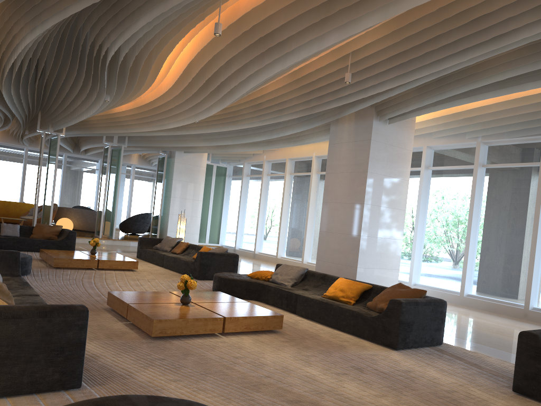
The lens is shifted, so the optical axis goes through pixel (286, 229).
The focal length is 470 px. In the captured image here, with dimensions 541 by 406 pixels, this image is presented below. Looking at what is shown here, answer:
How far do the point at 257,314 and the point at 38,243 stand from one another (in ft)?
26.7

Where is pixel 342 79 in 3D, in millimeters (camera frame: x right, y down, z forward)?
(919, -2505, 7774)

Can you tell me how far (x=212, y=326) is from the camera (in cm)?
503

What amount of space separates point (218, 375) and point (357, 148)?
21.4 ft

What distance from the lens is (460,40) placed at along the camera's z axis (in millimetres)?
5573

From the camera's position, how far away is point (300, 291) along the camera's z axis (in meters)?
7.25

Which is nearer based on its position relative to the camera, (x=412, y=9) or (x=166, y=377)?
(x=166, y=377)

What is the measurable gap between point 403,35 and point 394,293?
3.31m

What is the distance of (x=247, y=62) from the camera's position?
7020 millimetres

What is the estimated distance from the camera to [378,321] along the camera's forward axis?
552cm

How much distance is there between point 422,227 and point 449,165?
5.08ft

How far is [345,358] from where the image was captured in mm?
4761

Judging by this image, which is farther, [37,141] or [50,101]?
[37,141]

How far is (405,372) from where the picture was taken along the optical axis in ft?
14.7

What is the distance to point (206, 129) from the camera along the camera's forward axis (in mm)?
12368

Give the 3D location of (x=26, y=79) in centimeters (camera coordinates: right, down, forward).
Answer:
(-675, -391, 1213)

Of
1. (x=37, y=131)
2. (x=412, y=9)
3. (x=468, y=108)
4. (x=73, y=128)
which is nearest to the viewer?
(x=412, y=9)

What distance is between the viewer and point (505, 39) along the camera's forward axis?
5.11m

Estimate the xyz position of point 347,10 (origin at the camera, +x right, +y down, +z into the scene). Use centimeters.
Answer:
(67, -241, 515)

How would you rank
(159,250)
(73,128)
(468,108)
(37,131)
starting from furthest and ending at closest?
(37,131)
(73,128)
(159,250)
(468,108)

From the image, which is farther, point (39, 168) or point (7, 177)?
point (7, 177)

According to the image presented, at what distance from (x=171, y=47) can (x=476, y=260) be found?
734 centimetres

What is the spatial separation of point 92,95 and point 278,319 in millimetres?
7842
